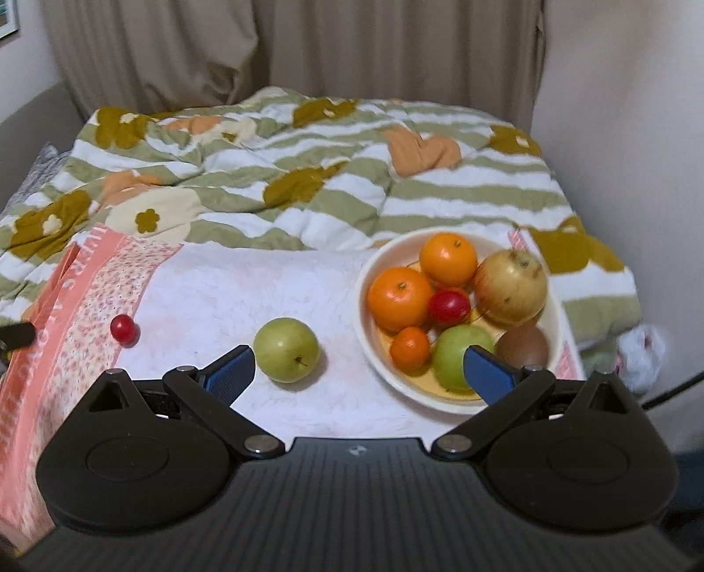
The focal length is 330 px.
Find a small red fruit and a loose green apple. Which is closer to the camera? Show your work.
Small red fruit: at (122, 329), depth ≈ 27.8 cm
Loose green apple: at (286, 349), depth ≈ 24.5 cm
Comparison: 24.5 < 27.8
Answer: loose green apple
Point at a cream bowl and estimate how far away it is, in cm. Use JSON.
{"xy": [364, 325], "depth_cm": 27.6}
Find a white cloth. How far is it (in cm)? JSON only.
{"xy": [247, 290], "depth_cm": 33.7}
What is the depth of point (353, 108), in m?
1.05
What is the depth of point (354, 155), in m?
0.80
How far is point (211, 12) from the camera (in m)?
0.84
